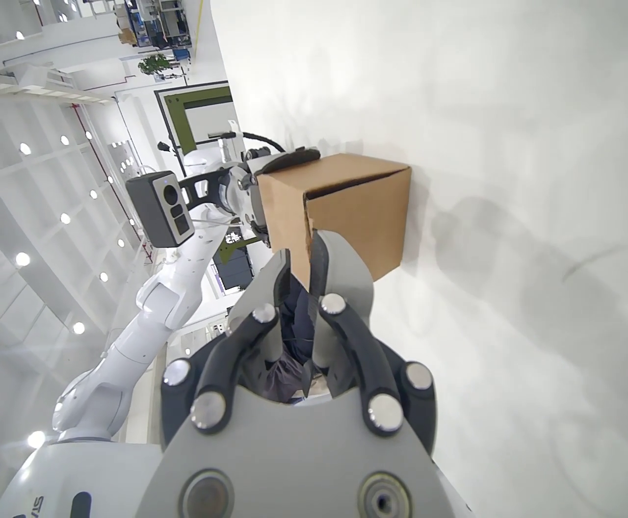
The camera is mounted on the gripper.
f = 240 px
<question>Ranking the surface at (177, 235) and the surface at (454, 69) by distance from the camera, which comes out farther? Tell me briefly.</question>
<answer>Farther: the surface at (177, 235)</answer>
<question>How far off is the surface at (434, 342) from whoever took this picture? In m, please. Tell me briefly.</question>
<answer>It's roughly 0.185m from the lens.</answer>
<question>Ranking the surface at (89, 59) and the surface at (431, 341) by distance from the camera, which comes out farther? Tell me briefly.</question>
<answer>The surface at (89, 59), by depth.</answer>
<question>What's the range from the camera to the surface at (288, 101)? In m, please. Tell me briefly.</question>
<answer>Around 0.283m.</answer>
